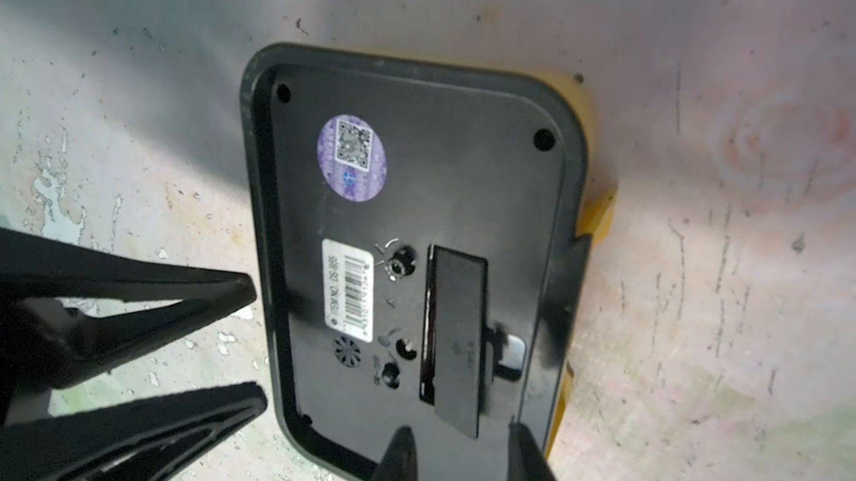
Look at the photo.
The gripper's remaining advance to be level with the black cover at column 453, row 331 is 3.4 centimeters.
